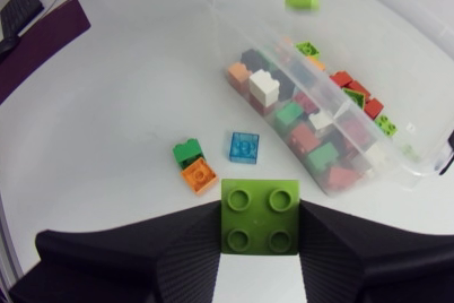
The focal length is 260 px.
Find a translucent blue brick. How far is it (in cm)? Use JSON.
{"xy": [244, 141], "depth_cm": 30.4}
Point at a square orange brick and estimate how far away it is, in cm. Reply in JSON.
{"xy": [199, 175], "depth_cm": 29.2}
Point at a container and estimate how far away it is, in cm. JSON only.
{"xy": [380, 40], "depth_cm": 27.6}
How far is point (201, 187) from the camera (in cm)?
28.7
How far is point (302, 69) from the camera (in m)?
0.158
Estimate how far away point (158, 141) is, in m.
0.320
